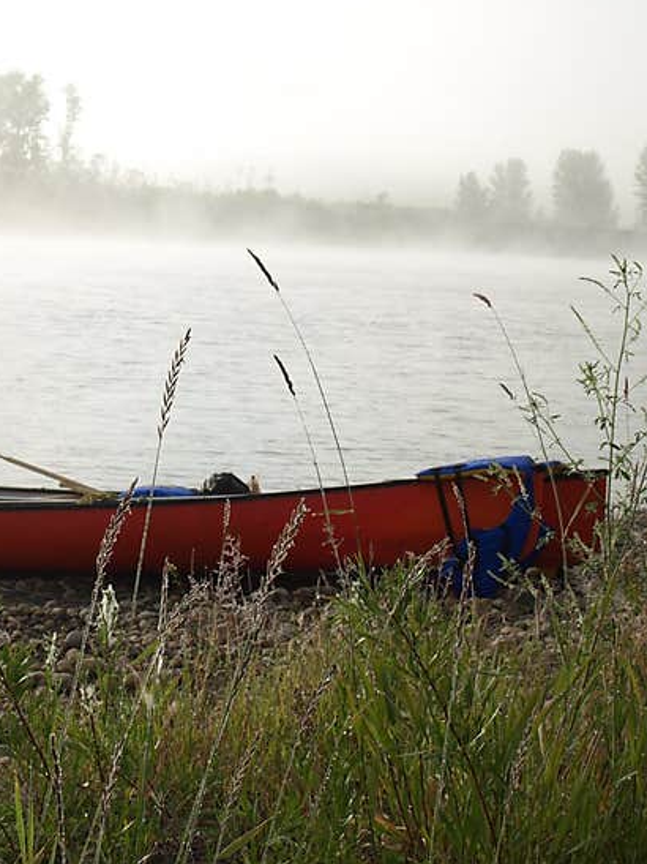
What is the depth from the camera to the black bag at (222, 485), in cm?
949.2
